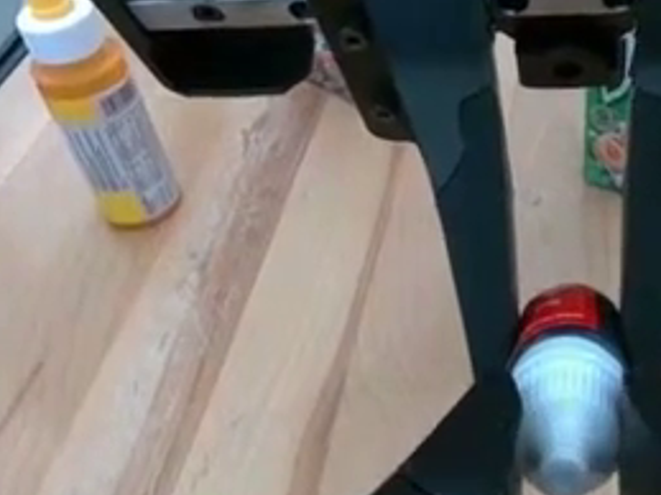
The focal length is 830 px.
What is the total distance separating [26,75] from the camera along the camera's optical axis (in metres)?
0.491

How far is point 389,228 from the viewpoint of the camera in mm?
353

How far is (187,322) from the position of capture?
33.6 cm

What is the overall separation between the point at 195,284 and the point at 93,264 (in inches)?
1.93

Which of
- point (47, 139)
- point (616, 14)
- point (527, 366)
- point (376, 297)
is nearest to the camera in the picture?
point (527, 366)

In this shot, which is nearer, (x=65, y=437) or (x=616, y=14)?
(x=616, y=14)

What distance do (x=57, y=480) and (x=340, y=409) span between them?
0.097m

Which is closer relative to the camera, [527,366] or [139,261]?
[527,366]

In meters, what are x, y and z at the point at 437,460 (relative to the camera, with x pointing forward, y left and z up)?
(0.076, -0.010, -0.020)

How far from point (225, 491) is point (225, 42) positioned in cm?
15.4

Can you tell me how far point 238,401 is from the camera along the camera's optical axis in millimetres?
304

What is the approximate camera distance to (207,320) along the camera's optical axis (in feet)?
1.101

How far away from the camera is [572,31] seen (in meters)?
0.161

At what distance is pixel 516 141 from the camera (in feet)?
1.242

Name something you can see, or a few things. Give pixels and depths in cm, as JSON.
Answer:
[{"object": "white cap", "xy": [565, 424], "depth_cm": 9.6}]

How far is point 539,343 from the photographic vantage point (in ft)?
0.361

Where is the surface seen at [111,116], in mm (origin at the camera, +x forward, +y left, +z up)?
(345, 84, 51)

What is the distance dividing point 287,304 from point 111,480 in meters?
0.089
